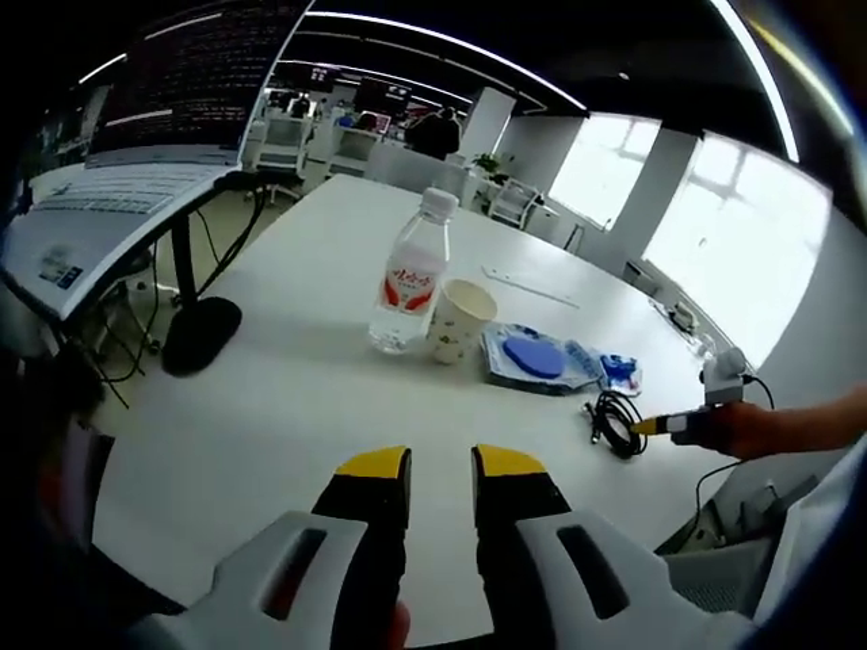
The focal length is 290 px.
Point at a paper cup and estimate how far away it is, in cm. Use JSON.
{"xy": [459, 322], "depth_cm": 28.4}
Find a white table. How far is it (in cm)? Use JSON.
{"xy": [258, 419], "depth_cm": 18.5}
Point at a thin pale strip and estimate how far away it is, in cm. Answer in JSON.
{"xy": [531, 286], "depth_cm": 64.5}
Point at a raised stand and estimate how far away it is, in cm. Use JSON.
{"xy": [202, 336], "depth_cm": 19.4}
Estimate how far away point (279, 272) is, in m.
0.34
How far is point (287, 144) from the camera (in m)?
2.00
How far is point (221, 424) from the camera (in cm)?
16.4
